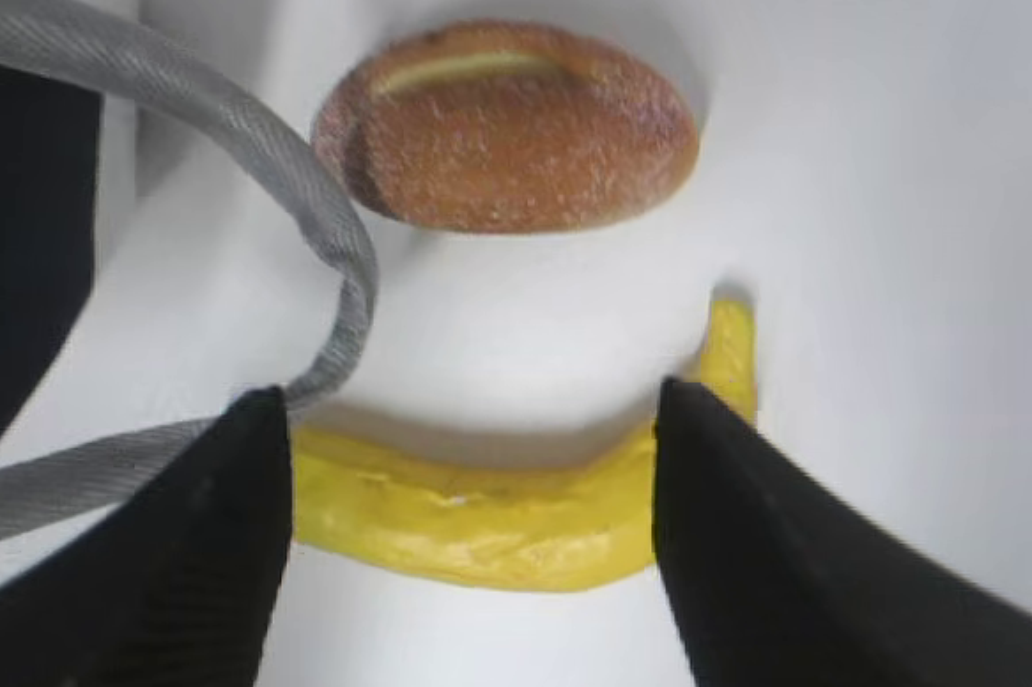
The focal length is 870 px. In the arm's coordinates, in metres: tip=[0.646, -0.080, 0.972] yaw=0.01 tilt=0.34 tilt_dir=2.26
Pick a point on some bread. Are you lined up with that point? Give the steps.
Bread: pixel (484, 124)
Spot straight below the gripper: (574, 253)
Gap right in the picture ≈ -0.022 m
Gap up in the picture ≈ 0.044 m
Picture right, in the arm's axes = (cos(yaw), sin(yaw)) = (cos(0.01), sin(0.01)) = (1.000, 0.010)
Picture up, in the arm's axes = (-sin(yaw), cos(yaw)) = (-0.010, 1.000)
Move = gap right × picture right + gap up × picture up = -0.022 × (1.000, 0.010) + 0.044 × (-0.010, 1.000) = (-0.022, 0.044) m
Target = tip + move = (0.646, -0.080) + (-0.022, 0.044) = (0.624, -0.036) m
Length of the move = √((-0.022)² + 0.044²) = 0.049 m
Lined up (within 0.02 m)? 0.049 ≥ 0.02, so no
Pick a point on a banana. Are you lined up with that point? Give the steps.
Banana: pixel (542, 528)
Spot straight below the gripper: (574, 253)
Gap right in the picture ≈ -0.006 m
Gap up in the picture ≈ -0.081 m
Picture right, in the arm's axes = (cos(yaw), sin(yaw)) = (cos(0.01), sin(0.01)) = (1.000, 0.010)
Picture up, in the arm's axes = (-sin(yaw), cos(yaw)) = (-0.010, 1.000)
Move = gap right × picture right + gap up × picture up = -0.006 × (1.000, 0.010) + (-0.081) × (-0.010, 1.000) = (-0.005, -0.081) m
Target = tip + move = (0.646, -0.080) + (-0.005, -0.081) = (0.641, -0.161) m
Length of the move = √((-0.005)² + (-0.081)²) = 0.081 m
Lined up (within 0.02 m)? 0.081 ≥ 0.02, so no
